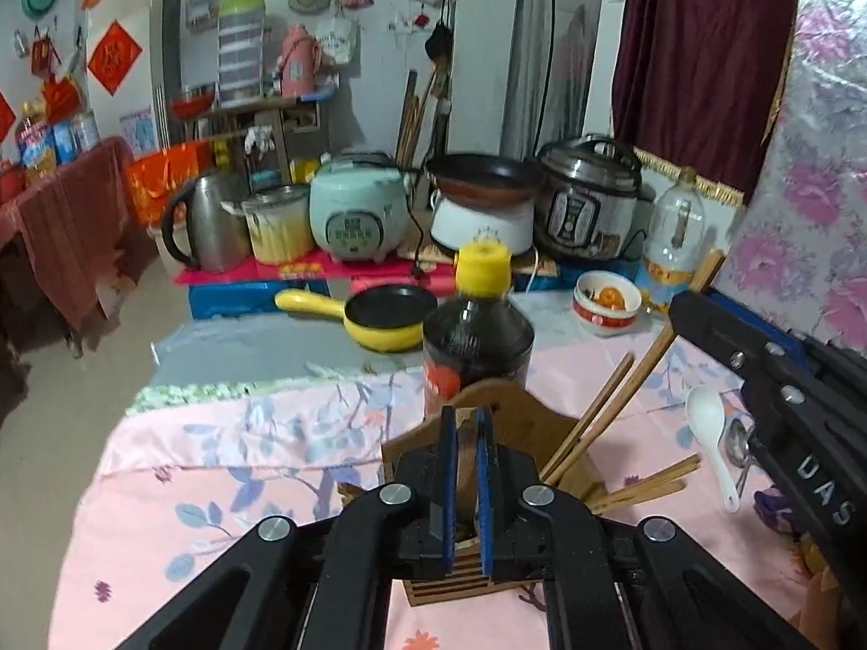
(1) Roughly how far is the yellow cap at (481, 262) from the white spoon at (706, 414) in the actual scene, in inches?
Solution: 16.4 inches
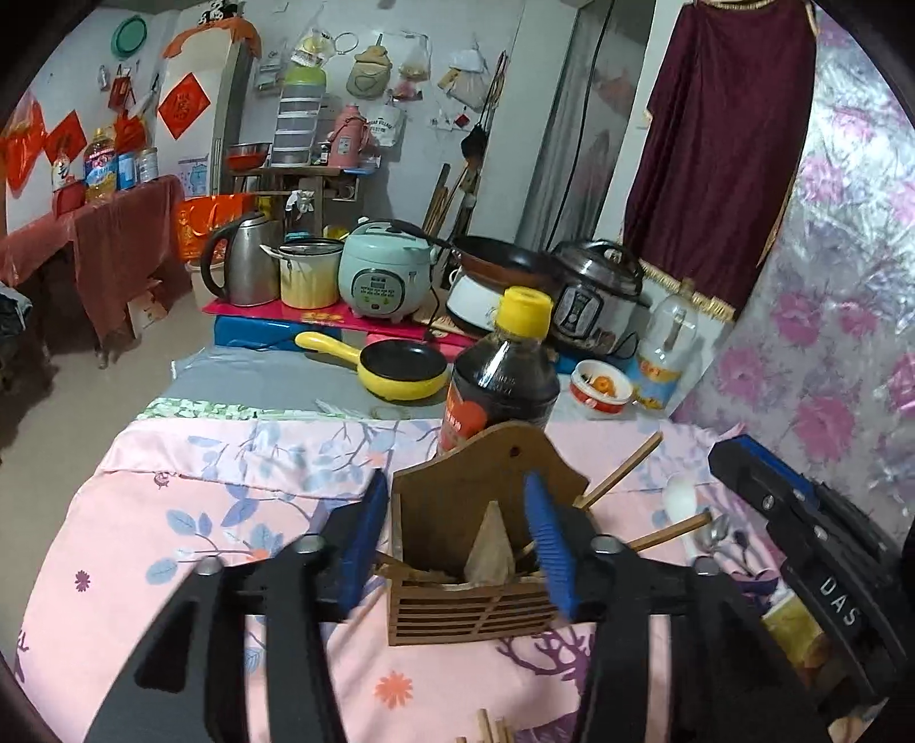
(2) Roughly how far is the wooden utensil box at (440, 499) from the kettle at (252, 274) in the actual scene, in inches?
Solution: 30.2 inches
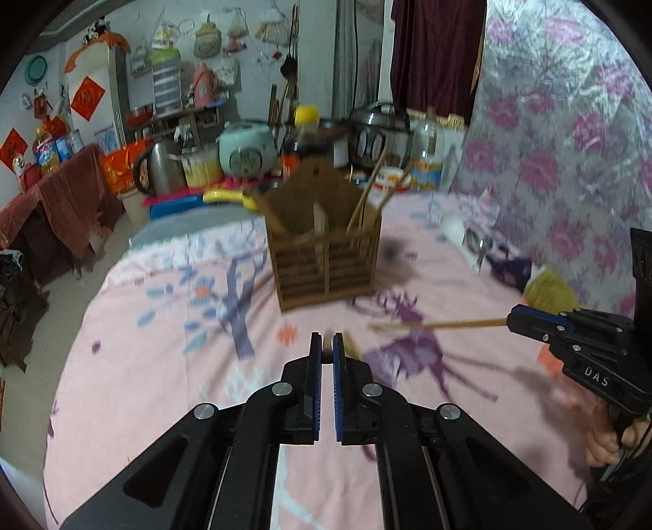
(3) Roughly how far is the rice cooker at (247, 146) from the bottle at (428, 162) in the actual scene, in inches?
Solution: 23.5 inches
